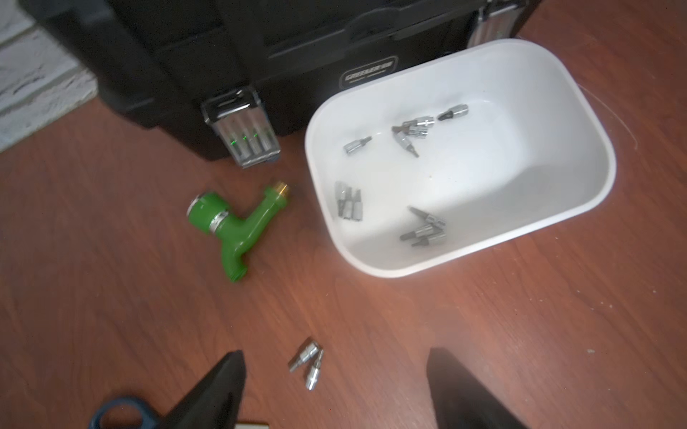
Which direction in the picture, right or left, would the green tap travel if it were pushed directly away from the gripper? left
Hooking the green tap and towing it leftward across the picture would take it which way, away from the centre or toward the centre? away from the centre
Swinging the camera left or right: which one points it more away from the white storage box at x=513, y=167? left
